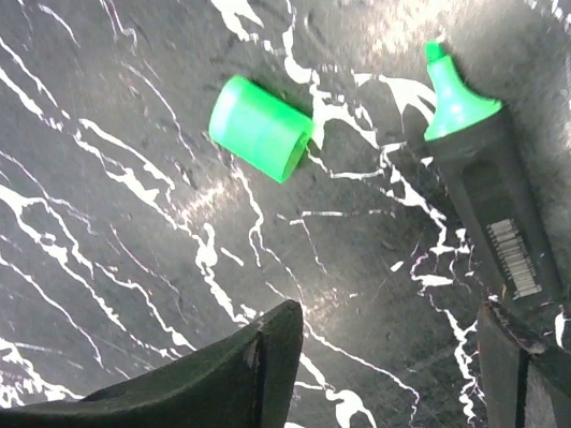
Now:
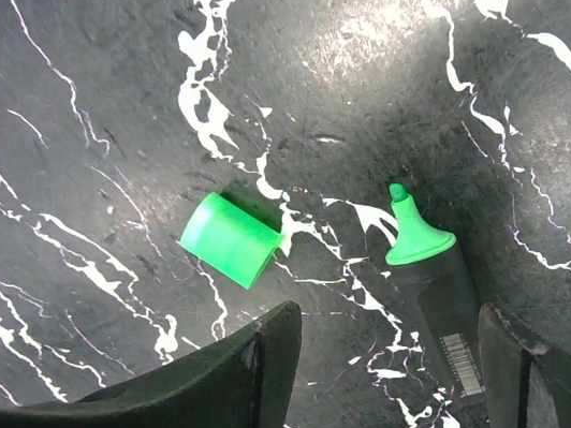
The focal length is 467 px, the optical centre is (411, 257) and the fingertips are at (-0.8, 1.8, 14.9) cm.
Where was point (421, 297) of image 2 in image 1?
[464, 175]
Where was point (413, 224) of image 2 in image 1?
[452, 89]
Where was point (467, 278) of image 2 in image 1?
[516, 154]
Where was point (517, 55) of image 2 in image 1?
out of view
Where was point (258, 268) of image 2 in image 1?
[288, 155]
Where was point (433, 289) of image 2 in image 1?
[477, 164]
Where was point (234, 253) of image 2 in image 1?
[262, 138]
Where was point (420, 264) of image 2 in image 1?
[461, 134]
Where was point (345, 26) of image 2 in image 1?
out of view
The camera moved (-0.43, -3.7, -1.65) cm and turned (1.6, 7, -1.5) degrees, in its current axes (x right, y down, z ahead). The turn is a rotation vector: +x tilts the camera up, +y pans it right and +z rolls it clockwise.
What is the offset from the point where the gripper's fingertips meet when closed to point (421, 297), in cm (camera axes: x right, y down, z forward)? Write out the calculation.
Match in image 1: (464, 175)
Lens distortion: small
Without the rotation = (464, 175) rotated by (-1.6, -7, 1.5) degrees = (409, 190)
Shift in y = 190 - 297 = -107 px
Pixels from centre = 190 - 257 = -67 px
Depth = (focal length * move down - pixels from centre * move ahead) / shift = (467 * (-3.7) - (-67) * (-1.65)) / (-107) = (-1727.9 - 110.55) / (-107) = -1838.45 / (-107) = 17.2 cm
Right of the camera = (x - centre x) * depth / focal length = (421 - 411) * 17.2 / 467 = 0.4 cm
Down from the camera = (y - centre y) * depth / focal length = (297 - 257) * 17.2 / 467 = 1.5 cm
From the fingertips = (right, down, depth) - fingertips = (0.4, 1.5, 17.2) - (-0.8, 1.8, 14.9) = (1.2, -0.3, 2.3) cm
Between the fingers? no
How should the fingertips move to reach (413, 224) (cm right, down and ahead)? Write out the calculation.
Match in image 1: (452, 89)
Lens distortion: small
Without the rotation = (452, 89) rotated by (-1.6, -7, 1.5) degrees = (399, 105)
Shift in y = 105 - 224 = -119 px
Pixels from centre = 105 - 257 = -152 px
Depth = (focal length * move down - pixels from centre * move ahead) / shift = (467 * (-3.7) - (-152) * (-1.65)) / (-119) = (-1727.9 - 250.8) / (-119) = -1978.7 / (-119) = 16.6 cm
Right of the camera = (x - centre x) * depth / focal length = (413 - 411) * 16.6 / 467 = 0.1 cm
Down from the camera = (y - centre y) * depth / focal length = (224 - 257) * 16.6 / 467 = -1.2 cm
From the fingertips = (right, down, depth) - fingertips = (0.1, -1.2, 16.6) - (-0.8, 1.8, 14.9) = (0.9, -3.0, 1.7) cm
Between the fingers? no
